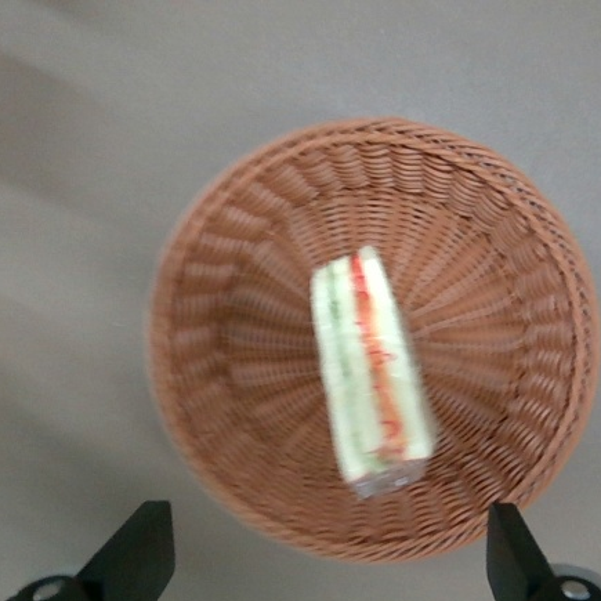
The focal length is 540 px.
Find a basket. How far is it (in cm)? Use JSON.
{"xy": [485, 265], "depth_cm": 37.2}
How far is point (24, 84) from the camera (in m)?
0.381
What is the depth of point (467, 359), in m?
0.383
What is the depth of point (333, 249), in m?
0.378
